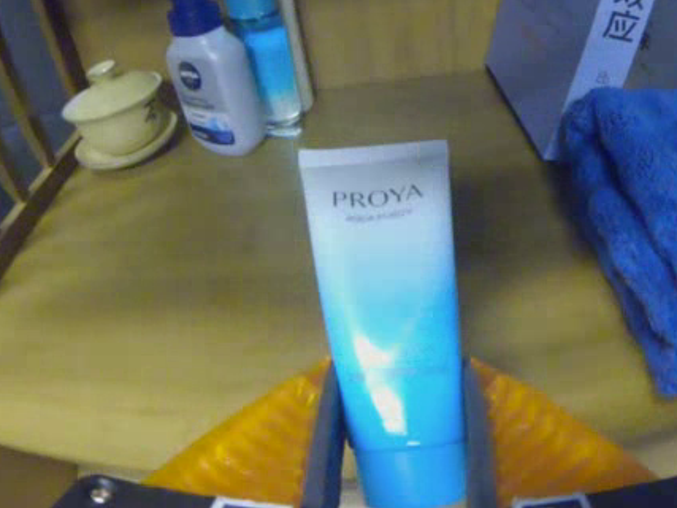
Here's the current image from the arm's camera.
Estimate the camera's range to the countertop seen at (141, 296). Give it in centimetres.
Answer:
around 27.6cm
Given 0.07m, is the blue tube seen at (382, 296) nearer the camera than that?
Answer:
no
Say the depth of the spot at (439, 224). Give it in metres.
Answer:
around 0.122m
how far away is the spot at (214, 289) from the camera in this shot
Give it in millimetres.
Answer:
around 271mm
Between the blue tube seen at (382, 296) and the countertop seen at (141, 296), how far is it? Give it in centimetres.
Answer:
around 19.3cm
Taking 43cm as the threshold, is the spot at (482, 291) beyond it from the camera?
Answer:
no
